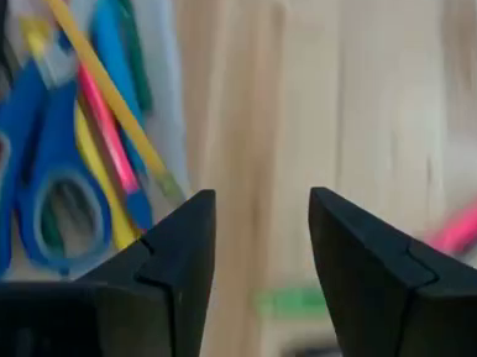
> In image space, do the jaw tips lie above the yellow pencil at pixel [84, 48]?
No
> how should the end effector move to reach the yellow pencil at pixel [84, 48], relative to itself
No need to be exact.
Left 0.08m, up 0.03m and forward 0.10m
